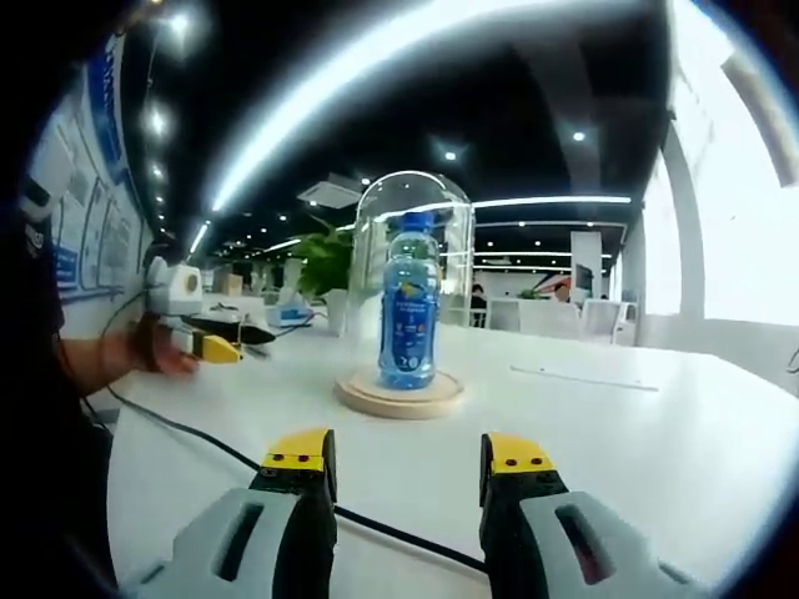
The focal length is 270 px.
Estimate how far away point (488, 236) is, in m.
5.000
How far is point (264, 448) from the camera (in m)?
0.158
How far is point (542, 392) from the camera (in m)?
0.335
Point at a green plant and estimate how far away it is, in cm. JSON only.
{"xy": [326, 252], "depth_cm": 54.7}
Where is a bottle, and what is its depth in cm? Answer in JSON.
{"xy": [406, 362], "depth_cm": 29.4}
